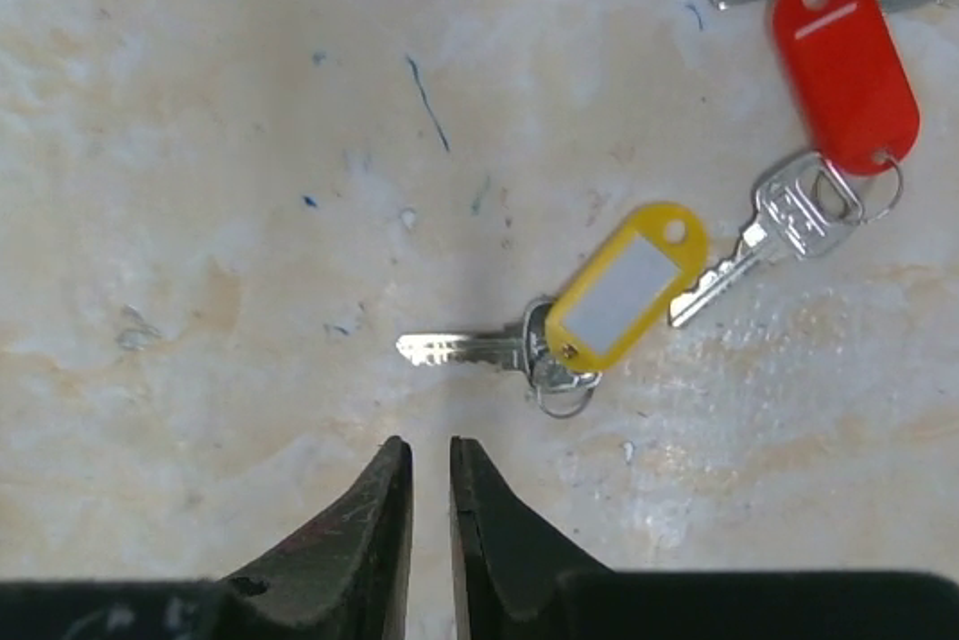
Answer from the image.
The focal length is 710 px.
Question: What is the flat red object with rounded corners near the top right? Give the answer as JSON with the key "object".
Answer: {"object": "key tag"}

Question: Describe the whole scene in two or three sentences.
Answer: Silver keys with colourful plastic tags lie on a pale, marbled surface with small blue marks. One has a yellow tag with a blank white label, and another has a red tag. The two dark jaws of a gripper reach in from the bottom edge.

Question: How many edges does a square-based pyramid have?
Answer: Eight edges

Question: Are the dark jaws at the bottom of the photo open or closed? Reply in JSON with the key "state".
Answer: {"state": "open"}

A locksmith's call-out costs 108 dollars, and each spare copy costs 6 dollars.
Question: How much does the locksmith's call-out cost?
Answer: The locksmith's call-out costs 108 dollars.

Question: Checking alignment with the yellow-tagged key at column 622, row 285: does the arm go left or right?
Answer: right

